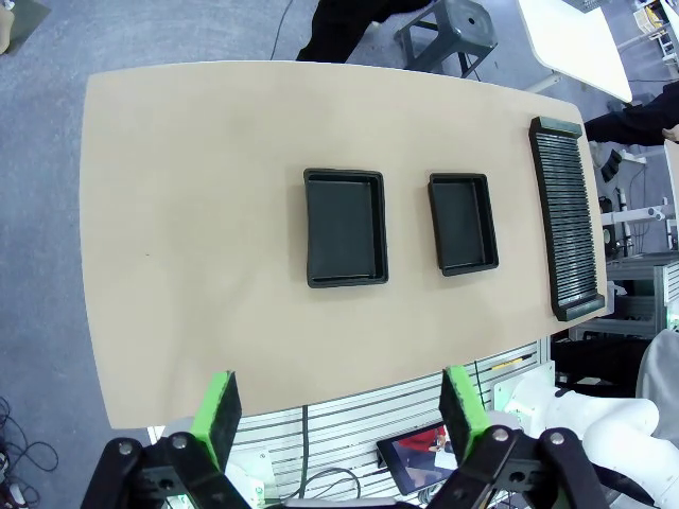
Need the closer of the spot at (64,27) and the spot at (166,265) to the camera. The spot at (166,265) sits closer.
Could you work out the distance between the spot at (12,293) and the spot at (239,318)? Roughly 125.5 centimetres.
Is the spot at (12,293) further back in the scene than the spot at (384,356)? yes
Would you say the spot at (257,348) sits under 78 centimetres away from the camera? yes
